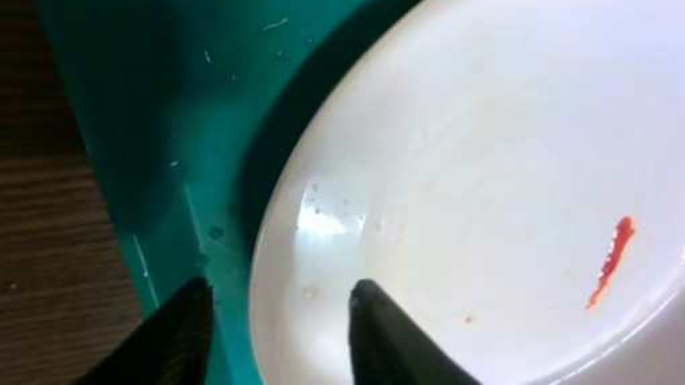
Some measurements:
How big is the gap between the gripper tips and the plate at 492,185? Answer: 3 inches
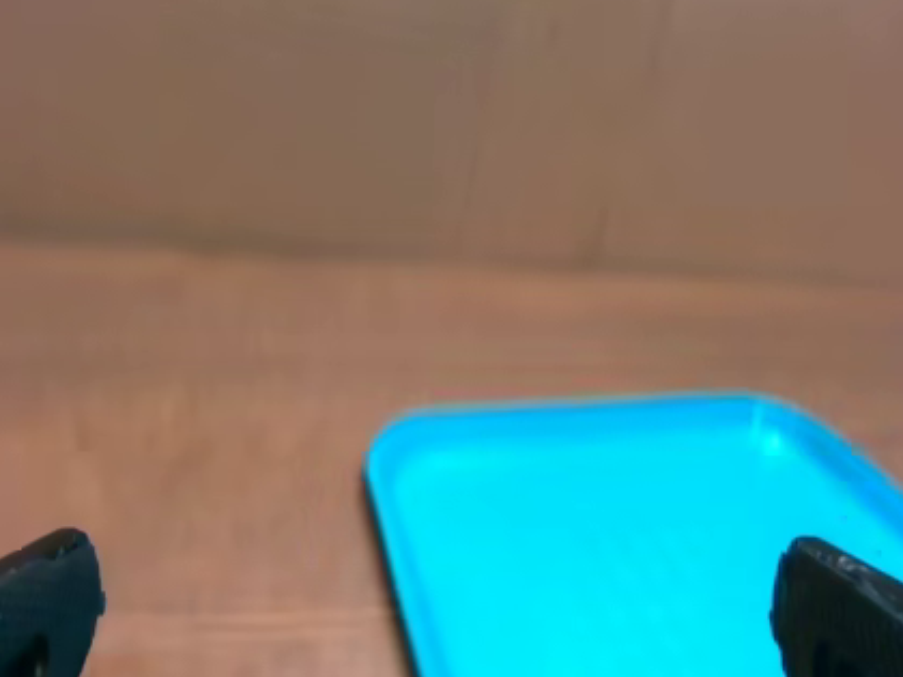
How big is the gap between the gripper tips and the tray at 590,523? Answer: 11 inches
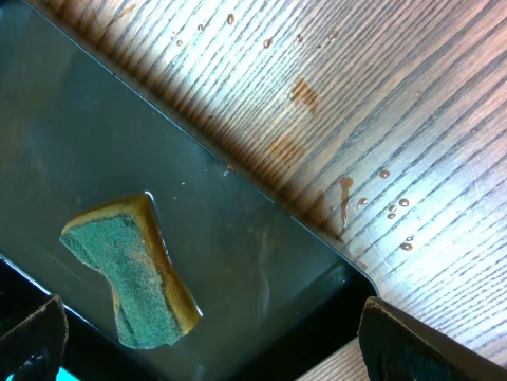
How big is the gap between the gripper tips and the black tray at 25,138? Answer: 7 inches
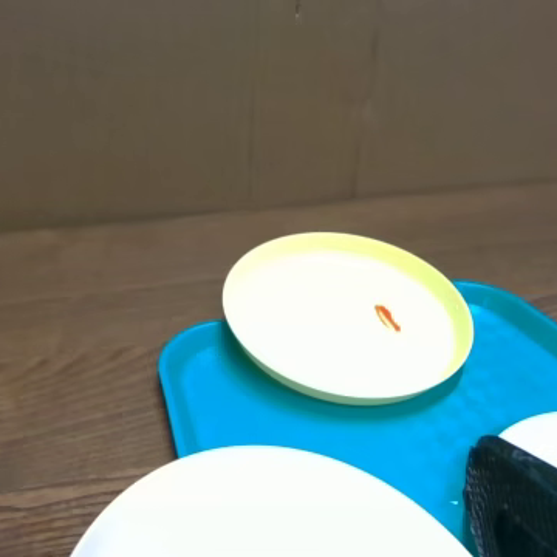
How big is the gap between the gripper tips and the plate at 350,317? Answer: 13 inches
